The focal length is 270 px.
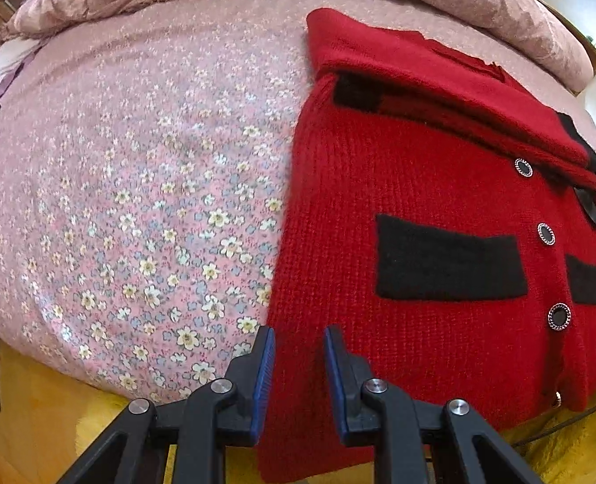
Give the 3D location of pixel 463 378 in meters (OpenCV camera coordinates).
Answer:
(0.094, 0.075, 0.119)

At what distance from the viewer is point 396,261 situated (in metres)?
0.14

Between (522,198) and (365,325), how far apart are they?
183 millimetres

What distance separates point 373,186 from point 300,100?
9.7cm

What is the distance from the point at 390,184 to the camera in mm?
161

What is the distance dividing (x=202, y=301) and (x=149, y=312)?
0.03 m

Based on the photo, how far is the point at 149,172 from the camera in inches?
6.29

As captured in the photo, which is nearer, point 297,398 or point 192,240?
point 297,398

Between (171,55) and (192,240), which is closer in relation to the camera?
(192,240)

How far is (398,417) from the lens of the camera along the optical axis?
58mm

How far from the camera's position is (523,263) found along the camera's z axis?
0.485ft

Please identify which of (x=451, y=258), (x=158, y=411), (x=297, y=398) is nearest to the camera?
(x=158, y=411)

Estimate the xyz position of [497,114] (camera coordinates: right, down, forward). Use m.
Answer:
(0.172, -0.116, 0.172)

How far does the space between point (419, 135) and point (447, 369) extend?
0.16 meters

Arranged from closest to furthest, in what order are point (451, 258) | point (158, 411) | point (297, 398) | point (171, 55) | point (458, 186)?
point (158, 411) < point (297, 398) < point (451, 258) < point (458, 186) < point (171, 55)

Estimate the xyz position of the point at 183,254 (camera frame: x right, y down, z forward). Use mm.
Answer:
(-63, 6, 141)

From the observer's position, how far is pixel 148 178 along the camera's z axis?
0.16 metres

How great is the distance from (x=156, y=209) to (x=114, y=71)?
8.84 inches

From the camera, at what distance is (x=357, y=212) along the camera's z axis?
150 mm

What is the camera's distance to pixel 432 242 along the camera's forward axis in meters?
0.14

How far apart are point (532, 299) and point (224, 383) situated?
0.20 meters

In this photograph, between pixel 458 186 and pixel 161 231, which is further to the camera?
pixel 458 186

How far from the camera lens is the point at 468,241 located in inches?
5.81
